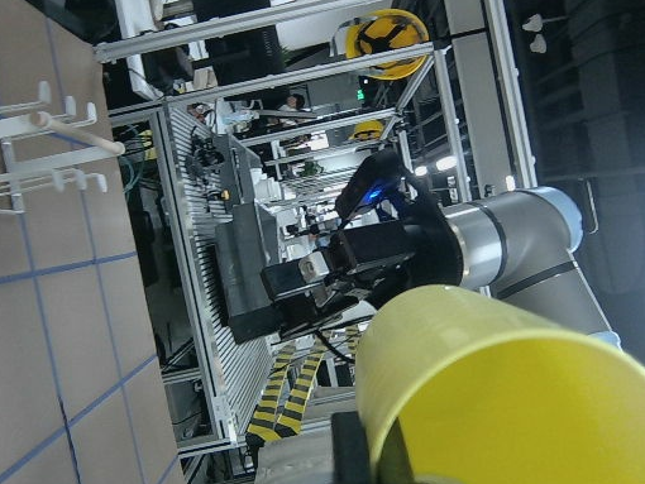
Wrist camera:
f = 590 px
Q1. What distance separates the spot at pixel x=509, y=460 from the camera, in cm?
A1. 18.6 centimetres

Q2. Can you tell me which is farther away, the spot at pixel x=393, y=329 or the spot at pixel x=3, y=230?
A2. the spot at pixel x=3, y=230

Q3. Which one's further back, the spot at pixel x=356, y=191 or the spot at pixel x=371, y=451?
A3. the spot at pixel x=356, y=191

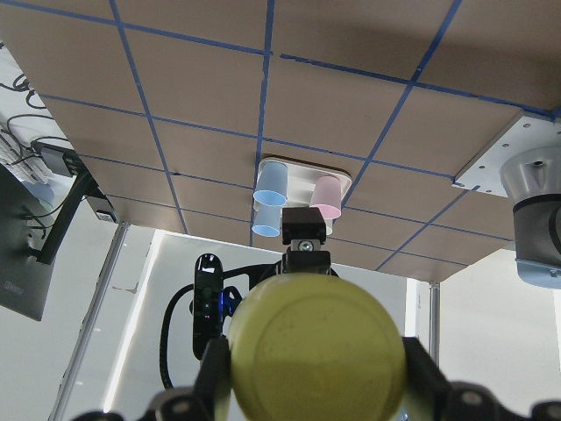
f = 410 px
Q4. What distance separates the spot at pixel x=10, y=181 from the camera, in cm?
A4. 109.2 centimetres

Q5. Can you tell me which is farther away, the spot at pixel x=187, y=196 or the spot at pixel x=520, y=160?
A5. the spot at pixel x=187, y=196

Q6. Which one's further back, the spot at pixel x=148, y=28 or the spot at pixel x=321, y=289?
A6. the spot at pixel x=148, y=28

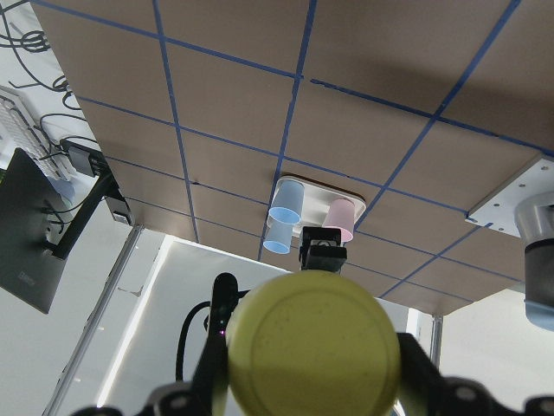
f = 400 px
Q7. What distance separates the spot at pixel x=217, y=245 from the camera, in cm?
A7. 148.5 centimetres

Q8. Can you tell me which is farther away, the spot at pixel x=54, y=174 or the spot at pixel x=22, y=194?
A8. the spot at pixel x=54, y=174

Q9. Which one's further back, the spot at pixel x=201, y=359 or the spot at pixel x=292, y=84?
A9. the spot at pixel x=292, y=84

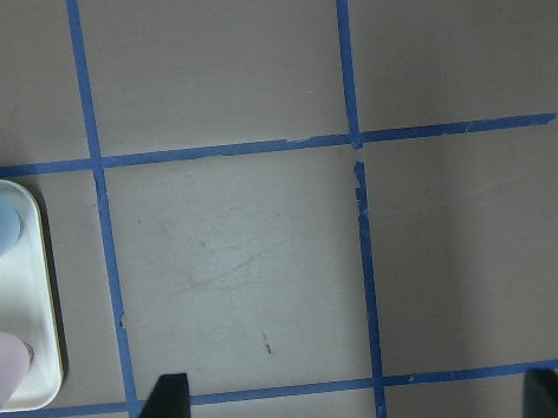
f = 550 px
Q10. What distance separates the spot at pixel x=141, y=289 from the camera, in cm?
A10. 53.0 centimetres

